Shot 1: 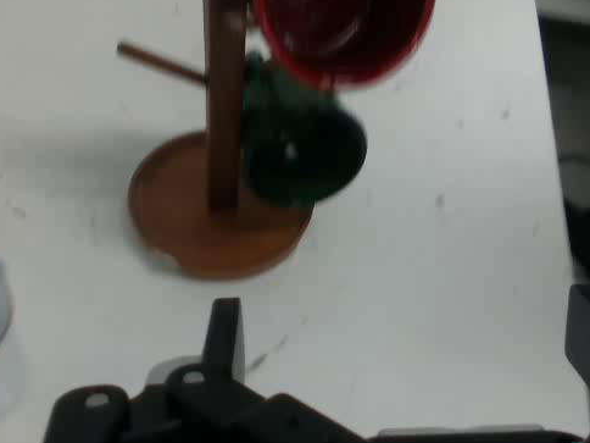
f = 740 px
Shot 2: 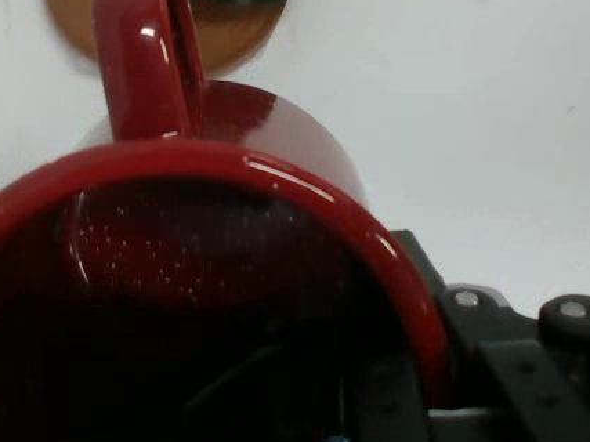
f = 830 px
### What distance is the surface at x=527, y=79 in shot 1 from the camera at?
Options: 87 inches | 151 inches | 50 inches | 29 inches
29 inches

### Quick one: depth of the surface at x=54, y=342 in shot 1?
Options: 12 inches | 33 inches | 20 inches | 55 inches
20 inches

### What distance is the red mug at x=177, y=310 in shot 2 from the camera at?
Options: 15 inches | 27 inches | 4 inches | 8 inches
8 inches

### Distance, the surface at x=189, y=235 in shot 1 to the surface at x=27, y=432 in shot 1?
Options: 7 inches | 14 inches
7 inches

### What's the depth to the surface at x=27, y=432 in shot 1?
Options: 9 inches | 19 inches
19 inches

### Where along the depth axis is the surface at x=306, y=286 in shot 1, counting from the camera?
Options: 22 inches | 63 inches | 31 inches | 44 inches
22 inches

